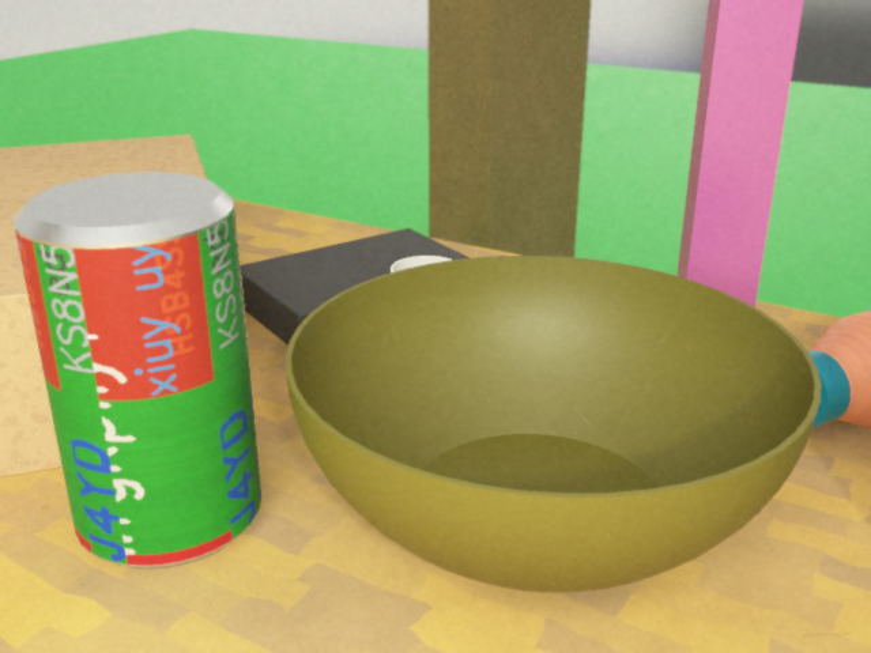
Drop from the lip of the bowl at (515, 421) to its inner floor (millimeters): 63
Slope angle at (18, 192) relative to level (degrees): 0
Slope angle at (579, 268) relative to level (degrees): 87
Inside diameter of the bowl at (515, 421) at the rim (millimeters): 169
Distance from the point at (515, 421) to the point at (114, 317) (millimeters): 173
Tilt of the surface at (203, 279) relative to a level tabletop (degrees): 90
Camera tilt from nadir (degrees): 65
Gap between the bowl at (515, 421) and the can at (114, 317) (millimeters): 15
